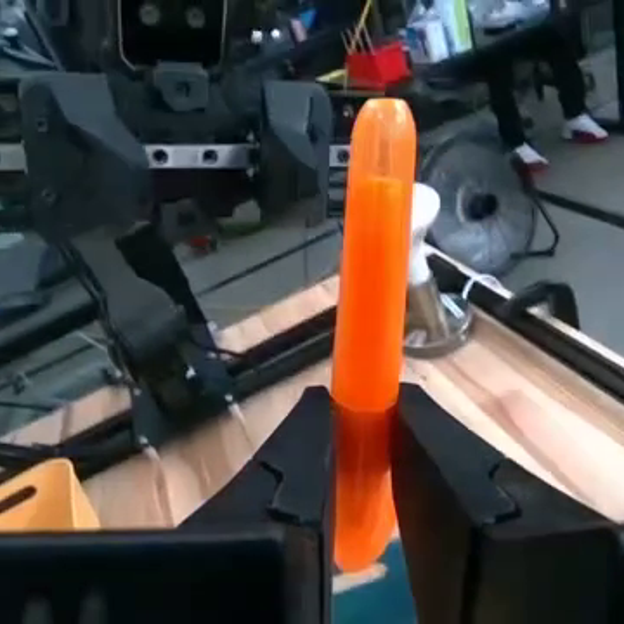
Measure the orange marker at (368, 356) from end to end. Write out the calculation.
Actual size ≈ 8.2 cm
Endpoints: (356, 570), (383, 99)
Size in pixels = sqrt((383 - 356)^2 + (570 - 99)^2) = 472 px
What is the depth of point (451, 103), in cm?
325.6
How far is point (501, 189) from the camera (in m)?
2.124
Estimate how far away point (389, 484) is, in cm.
9.8
